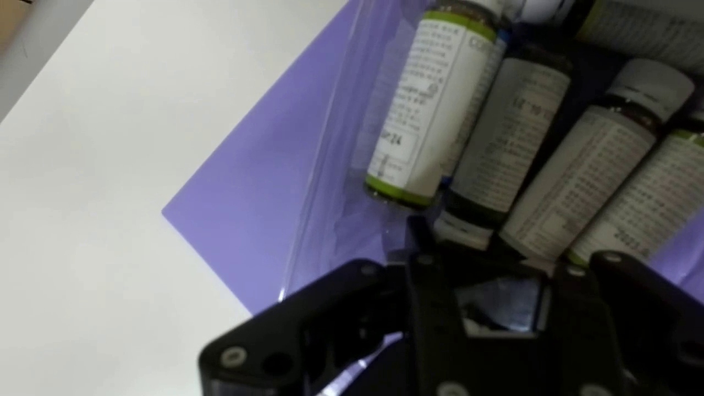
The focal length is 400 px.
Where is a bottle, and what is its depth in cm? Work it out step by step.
Position in the image: (612, 136)
Endpoints: (566, 136), (622, 181)
Size in the image = sqrt((622 - 566)^2 + (181 - 136)^2) = 72 px
Physical size: about 2.4 cm
Distance = focal length * physical size / size in the image = 400 * 2.4 / 72 = 13.3 cm
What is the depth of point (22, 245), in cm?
22.8
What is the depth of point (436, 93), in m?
0.142
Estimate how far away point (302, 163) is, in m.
0.185
